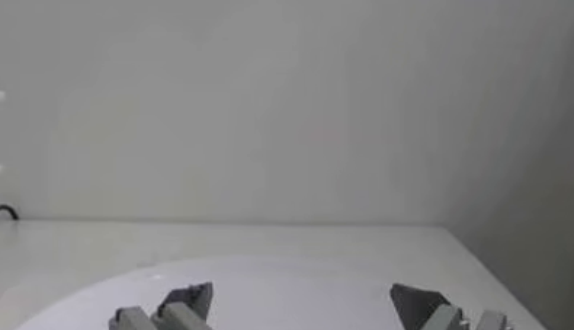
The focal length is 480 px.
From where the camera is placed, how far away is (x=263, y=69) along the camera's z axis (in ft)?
2.054

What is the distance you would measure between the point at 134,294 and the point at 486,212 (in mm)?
495

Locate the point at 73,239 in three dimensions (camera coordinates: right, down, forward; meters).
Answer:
(-0.271, 0.094, 0.595)

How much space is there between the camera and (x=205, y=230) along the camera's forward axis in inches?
25.06

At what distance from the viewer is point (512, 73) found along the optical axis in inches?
25.02

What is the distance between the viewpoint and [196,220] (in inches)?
26.08

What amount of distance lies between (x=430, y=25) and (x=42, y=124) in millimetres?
529

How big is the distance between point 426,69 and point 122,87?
401 millimetres

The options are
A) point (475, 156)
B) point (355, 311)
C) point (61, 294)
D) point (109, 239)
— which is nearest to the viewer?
point (355, 311)

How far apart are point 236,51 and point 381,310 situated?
0.378m

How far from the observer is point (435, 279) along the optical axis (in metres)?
0.496

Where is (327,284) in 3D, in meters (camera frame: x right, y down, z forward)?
(0.037, 0.109, 0.432)

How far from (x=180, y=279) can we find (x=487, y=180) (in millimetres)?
450

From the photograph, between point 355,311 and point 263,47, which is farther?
point 263,47

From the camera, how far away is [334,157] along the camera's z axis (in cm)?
65.1

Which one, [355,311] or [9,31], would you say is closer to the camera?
[355,311]

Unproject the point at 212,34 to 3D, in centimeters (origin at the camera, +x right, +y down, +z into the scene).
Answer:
(-9.6, -16.8, 61.8)

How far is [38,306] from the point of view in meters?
0.429

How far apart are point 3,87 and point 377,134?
0.502 metres

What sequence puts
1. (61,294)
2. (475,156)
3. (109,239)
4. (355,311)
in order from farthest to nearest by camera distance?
(475,156), (109,239), (61,294), (355,311)

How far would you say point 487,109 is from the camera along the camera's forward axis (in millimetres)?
644

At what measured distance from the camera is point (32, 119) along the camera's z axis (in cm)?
63.5

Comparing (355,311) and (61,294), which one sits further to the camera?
(61,294)
